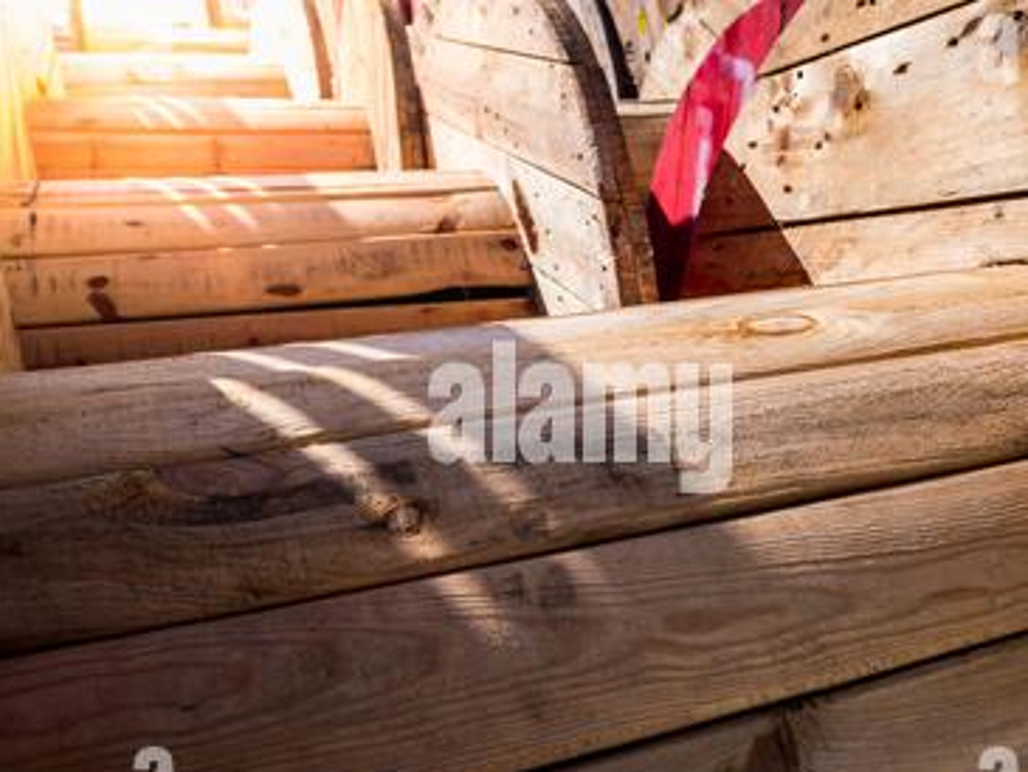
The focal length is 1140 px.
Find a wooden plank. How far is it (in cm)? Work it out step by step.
Pixel: (257, 277)
Edges: (15, 294), (522, 260)
Apparent size = sqrt((522 - 15)^2 + (294 - 260)^2) = 508 px
Actual size: about 87.0 cm
Distance = focal length * actual size / apparent size = 1140 * 87.0 / 508 = 195.2 cm
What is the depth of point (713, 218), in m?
1.956
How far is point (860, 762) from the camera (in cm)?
101.2
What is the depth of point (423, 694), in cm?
96.5
